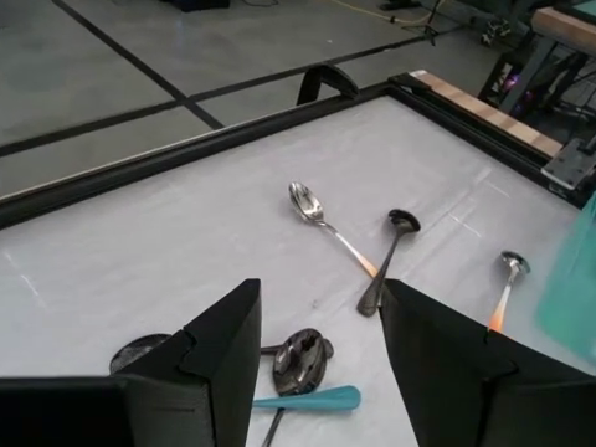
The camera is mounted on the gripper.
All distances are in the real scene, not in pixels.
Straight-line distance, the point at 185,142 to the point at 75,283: 216 mm.
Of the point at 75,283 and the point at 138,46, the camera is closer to the point at 75,283.
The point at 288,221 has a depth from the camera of 432 mm.
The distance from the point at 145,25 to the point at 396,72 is 1858 mm.
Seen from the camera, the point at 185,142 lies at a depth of 474 mm.
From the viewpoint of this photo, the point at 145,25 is 2792 mm away.
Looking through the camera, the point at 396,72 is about 3082 mm away.
